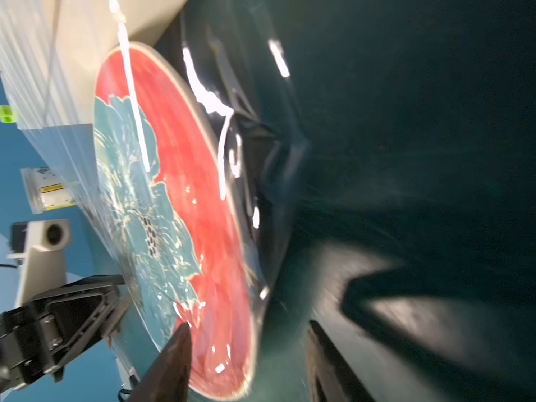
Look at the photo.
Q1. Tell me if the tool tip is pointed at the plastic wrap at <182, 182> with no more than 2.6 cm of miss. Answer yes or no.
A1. No

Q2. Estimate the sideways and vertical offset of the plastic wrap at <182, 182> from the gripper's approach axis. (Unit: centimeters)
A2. 3.3 to the left, 4.1 up

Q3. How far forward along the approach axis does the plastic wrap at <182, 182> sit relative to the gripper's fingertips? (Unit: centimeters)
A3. 6.1

